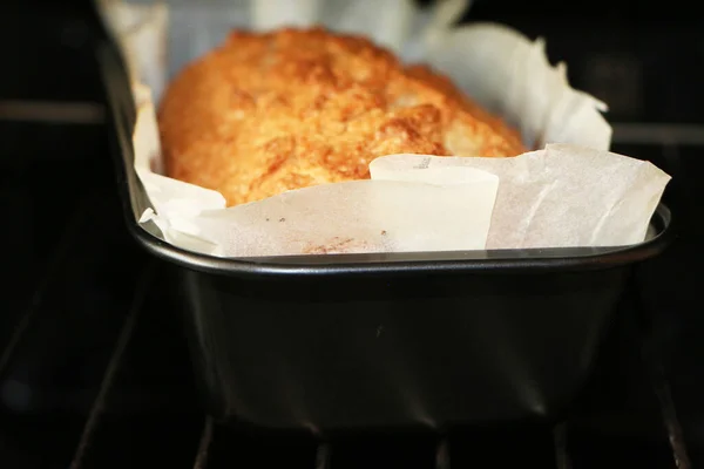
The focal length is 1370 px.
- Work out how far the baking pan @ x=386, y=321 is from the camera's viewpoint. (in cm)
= 32.6
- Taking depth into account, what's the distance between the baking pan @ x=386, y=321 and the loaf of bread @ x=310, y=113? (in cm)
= 7.6
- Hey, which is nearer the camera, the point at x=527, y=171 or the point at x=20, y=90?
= point at x=527, y=171
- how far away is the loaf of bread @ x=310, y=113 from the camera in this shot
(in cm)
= 37.5
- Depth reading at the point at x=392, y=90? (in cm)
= 39.5
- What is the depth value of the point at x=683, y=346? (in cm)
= 43.0
